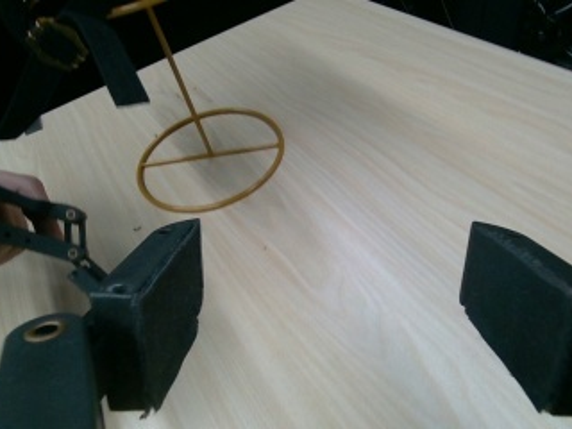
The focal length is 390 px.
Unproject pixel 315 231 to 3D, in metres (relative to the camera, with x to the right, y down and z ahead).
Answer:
(0.025, 0.014, 0.328)

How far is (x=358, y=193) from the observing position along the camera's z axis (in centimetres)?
34.5

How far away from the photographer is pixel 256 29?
1.984 feet

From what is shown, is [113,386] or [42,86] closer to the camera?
[113,386]

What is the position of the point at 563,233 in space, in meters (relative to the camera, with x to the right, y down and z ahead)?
(0.206, 0.014, 0.281)

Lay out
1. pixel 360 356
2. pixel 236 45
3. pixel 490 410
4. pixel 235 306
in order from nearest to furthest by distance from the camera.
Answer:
pixel 490 410 → pixel 360 356 → pixel 235 306 → pixel 236 45

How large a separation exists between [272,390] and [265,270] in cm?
9.2

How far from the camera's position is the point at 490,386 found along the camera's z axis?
22.7 cm

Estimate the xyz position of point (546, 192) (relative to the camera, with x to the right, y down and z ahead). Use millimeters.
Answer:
(211, -18, 309)

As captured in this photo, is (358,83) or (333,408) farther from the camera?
(358,83)

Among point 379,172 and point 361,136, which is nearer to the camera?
point 379,172

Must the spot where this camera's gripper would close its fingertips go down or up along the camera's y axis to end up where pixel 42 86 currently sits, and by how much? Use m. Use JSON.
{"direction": "up", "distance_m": 0.083}

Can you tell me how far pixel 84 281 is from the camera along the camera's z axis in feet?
0.740

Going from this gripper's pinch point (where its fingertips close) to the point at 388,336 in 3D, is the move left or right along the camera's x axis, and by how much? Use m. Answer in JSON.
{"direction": "right", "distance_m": 0.058}

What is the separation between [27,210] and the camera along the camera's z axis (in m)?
0.225

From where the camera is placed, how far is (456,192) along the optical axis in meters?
0.326

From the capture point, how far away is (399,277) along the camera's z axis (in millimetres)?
285

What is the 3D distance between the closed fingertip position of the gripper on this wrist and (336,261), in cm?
19.7

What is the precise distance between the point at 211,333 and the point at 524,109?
360mm

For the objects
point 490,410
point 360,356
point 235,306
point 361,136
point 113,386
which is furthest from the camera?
point 361,136

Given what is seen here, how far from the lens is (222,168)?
1.319ft

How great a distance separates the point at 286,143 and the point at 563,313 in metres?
0.360

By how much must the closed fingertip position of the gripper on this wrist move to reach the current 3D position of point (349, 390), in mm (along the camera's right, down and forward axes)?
(28, 104, 130)

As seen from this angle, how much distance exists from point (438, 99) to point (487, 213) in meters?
0.162

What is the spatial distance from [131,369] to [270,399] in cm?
20.4

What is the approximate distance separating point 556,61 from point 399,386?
169.1 centimetres

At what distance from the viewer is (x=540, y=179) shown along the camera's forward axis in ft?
1.042
